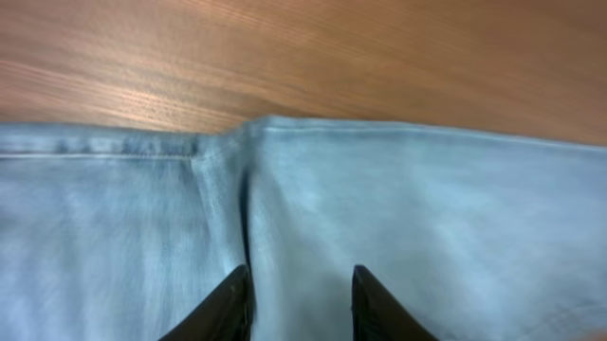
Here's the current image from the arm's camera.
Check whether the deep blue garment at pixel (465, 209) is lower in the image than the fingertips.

No

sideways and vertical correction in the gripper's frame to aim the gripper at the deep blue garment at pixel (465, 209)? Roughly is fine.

13 cm right, 7 cm down

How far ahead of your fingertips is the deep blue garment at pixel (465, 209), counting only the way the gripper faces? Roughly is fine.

Approximately 14 cm

